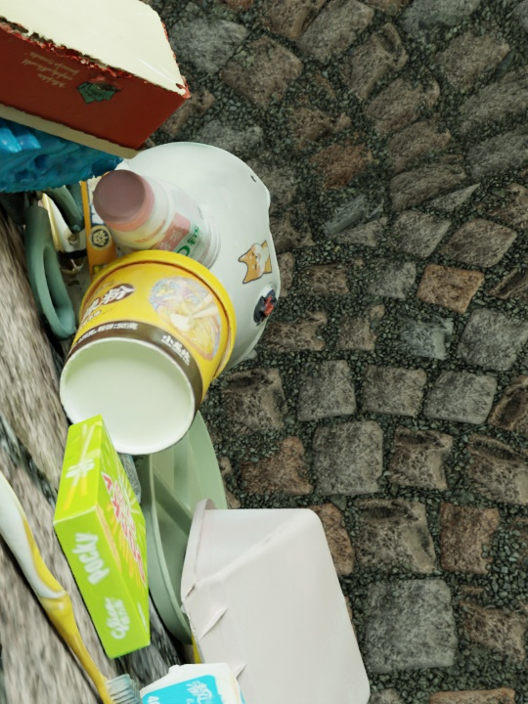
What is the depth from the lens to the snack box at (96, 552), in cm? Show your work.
Opposite edges: (68, 436), (150, 643)
True span across the view ≈ 13.2 cm
Span in pixels = √((150 − 68)² + (643 − 436)²) = 223 px
Focal length ≈ 900 px
Depth = focal length × true span / span in pixels = 900 × 13.2 / 223 = 53.3 cm
